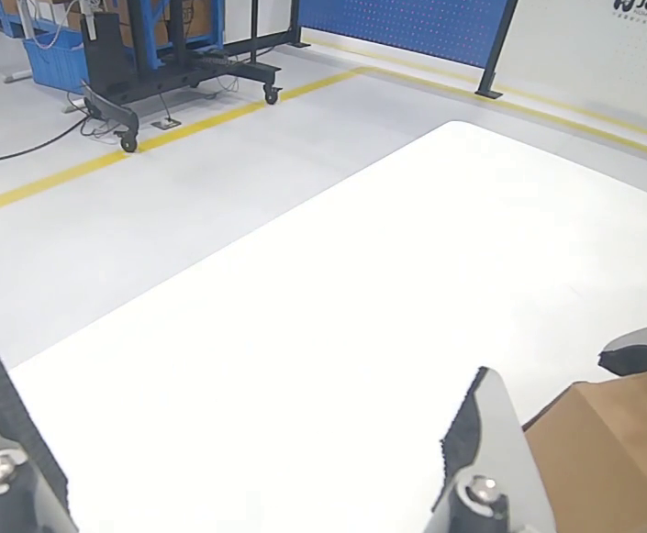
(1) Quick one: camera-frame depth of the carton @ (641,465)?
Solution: ~0.23 metres.
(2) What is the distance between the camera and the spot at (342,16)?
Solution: ~3.54 metres.
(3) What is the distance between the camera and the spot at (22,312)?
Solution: ~1.15 metres.
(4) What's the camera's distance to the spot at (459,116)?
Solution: ~2.82 metres.
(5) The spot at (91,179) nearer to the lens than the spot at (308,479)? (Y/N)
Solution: N.
